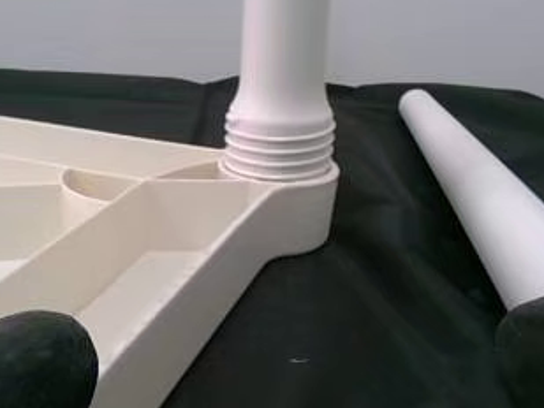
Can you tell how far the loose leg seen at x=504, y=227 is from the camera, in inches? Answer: Approximately 11.0in
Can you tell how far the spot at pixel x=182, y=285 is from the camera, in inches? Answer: Approximately 7.6in
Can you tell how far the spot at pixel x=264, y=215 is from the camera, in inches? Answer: Approximately 10.4in
